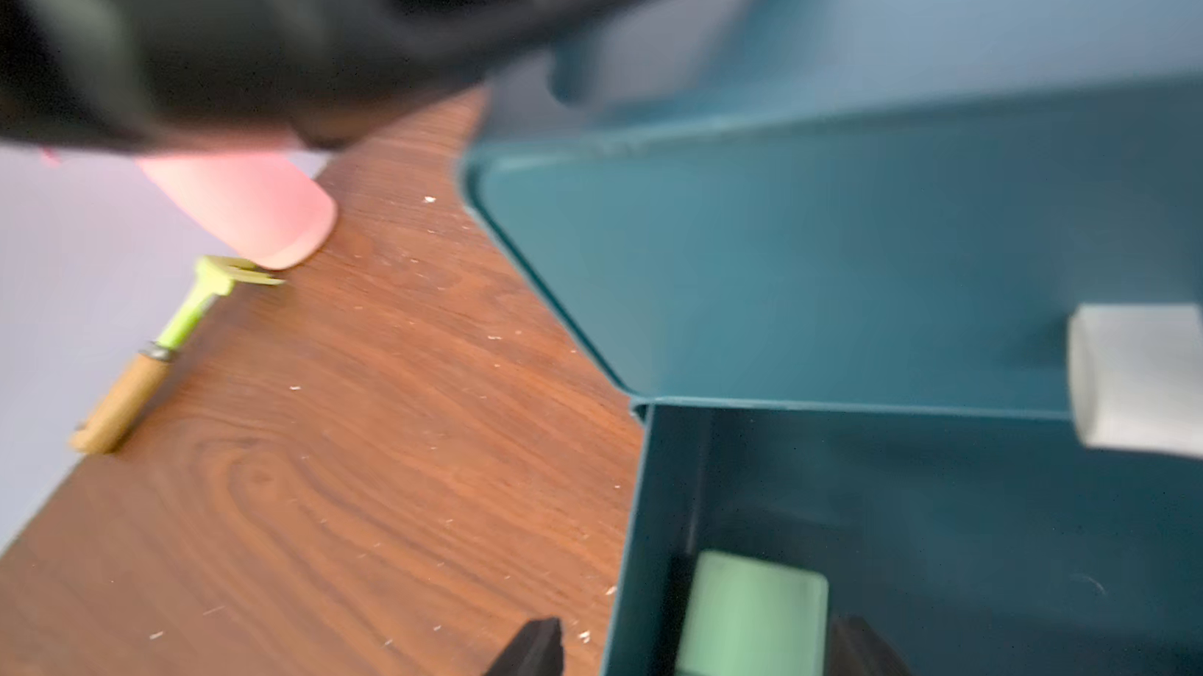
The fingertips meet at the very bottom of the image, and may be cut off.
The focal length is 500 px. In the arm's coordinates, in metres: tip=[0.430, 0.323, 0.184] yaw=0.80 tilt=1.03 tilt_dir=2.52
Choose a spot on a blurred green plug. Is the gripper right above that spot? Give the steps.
Blurred green plug: pixel (750, 651)
Spot straight below the gripper: (713, 661)
Offset right in the image ≈ 0.011 m
Offset up in the image ≈ 0.002 m
Image right, in the arm's axes = (cos(yaw), sin(yaw)) = (cos(0.80), sin(0.80)) = (0.697, 0.717)
Image up, in the arm's axes = (-sin(yaw), cos(yaw)) = (-0.717, 0.697)
Move = offset right × image right + offset up × image up = 0.011 × (0.697, 0.717) + 0.002 × (-0.717, 0.697) = (0.006, 0.009) m
New position = tip + move = (0.430, 0.323) + (0.006, 0.009) = (0.436, 0.332) m
Length of the move = √(0.006² + 0.009²) = 0.011 m
Lined up (within 0.02 m)? 0.011 < 0.02, so yes
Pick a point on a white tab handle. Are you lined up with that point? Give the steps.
White tab handle: pixel (1151, 380)
Spot straight below the gripper: (713, 661)
Offset right in the image ≈ 0.073 m
Offset up in the image ≈ 0.027 m
Image right, in the arm's axes = (cos(yaw), sin(yaw)) = (cos(0.80), sin(0.80)) = (0.697, 0.717)
Image up, in the arm's axes = (-sin(yaw), cos(yaw)) = (-0.717, 0.697)
Move = offset right × image right + offset up × image up = 0.073 × (0.697, 0.717) + 0.027 × (-0.717, 0.697) = (0.032, 0.071) m
New position = tip + move = (0.430, 0.323) + (0.032, 0.071) = (0.462, 0.394) m
Length of the move = √(0.032² + 0.071²) = 0.078 m
Lined up (within 0.02 m)? 0.078 ≥ 0.02, so no
